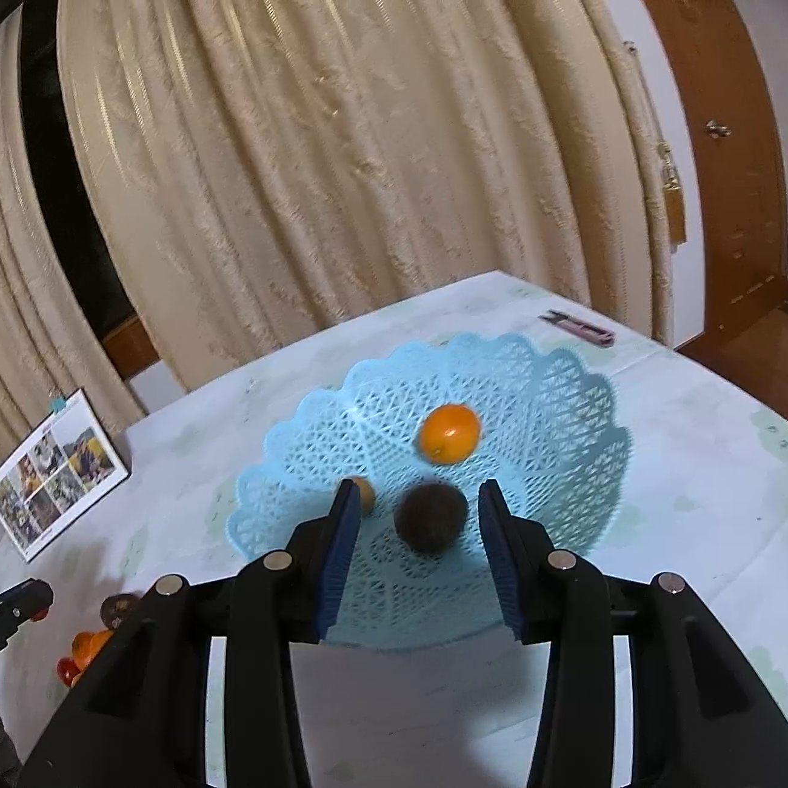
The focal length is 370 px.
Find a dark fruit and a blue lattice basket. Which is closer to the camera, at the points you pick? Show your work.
Dark fruit: pixel (431, 515), depth ≈ 17.6 cm
Blue lattice basket: pixel (553, 447), depth ≈ 20.2 cm
Depths: 17.6 < 20.2
Answer: dark fruit
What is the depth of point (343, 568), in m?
0.09
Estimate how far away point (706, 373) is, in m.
0.22
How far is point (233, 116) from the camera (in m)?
0.42
